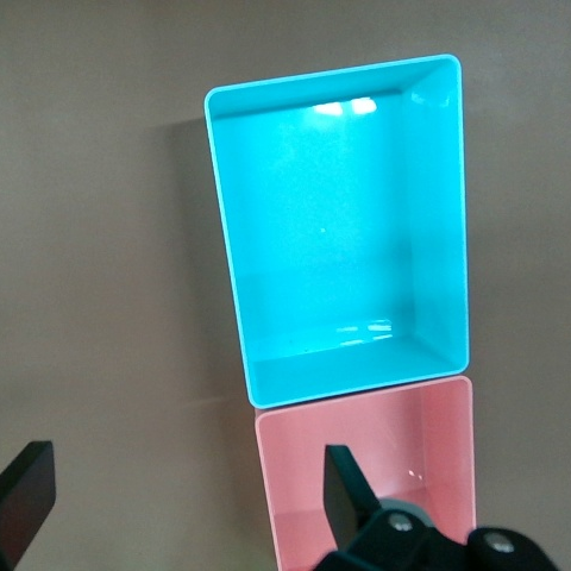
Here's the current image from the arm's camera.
How far forward, along the gripper's axis, is the blue bin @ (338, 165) from the tips of the jaws?

Estimated 38.6 cm.

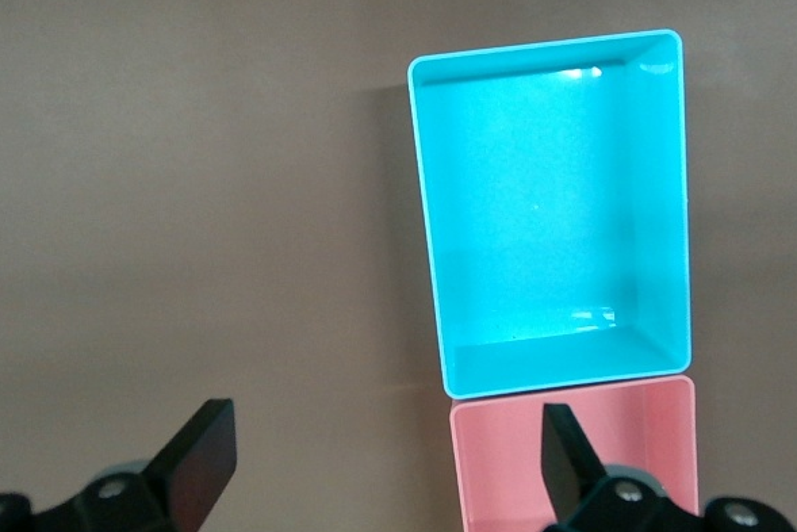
How far forward, along the gripper's axis, is the blue bin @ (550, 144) from the tips of the jaws?

Estimated 41.1 cm.

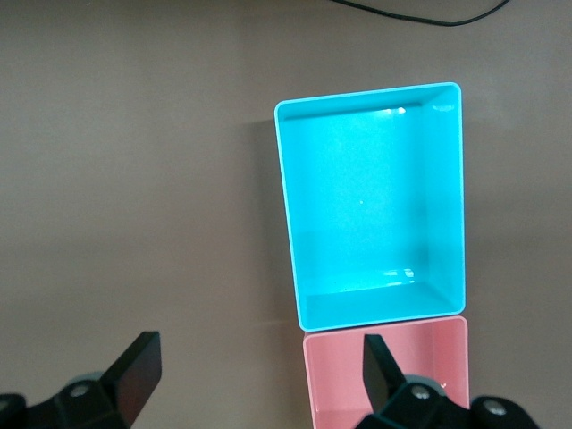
How far forward, along the gripper's axis, is the blue bin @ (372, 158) from the tips of the jaws?

Estimated 39.9 cm.

